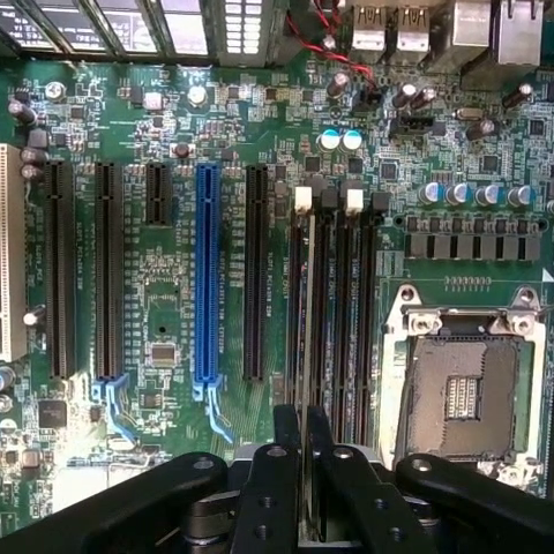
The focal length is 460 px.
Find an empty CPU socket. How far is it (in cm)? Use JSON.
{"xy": [462, 392], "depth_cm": 20.5}
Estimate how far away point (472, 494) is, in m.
0.090
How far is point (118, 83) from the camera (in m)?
0.188
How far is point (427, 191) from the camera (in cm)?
19.0
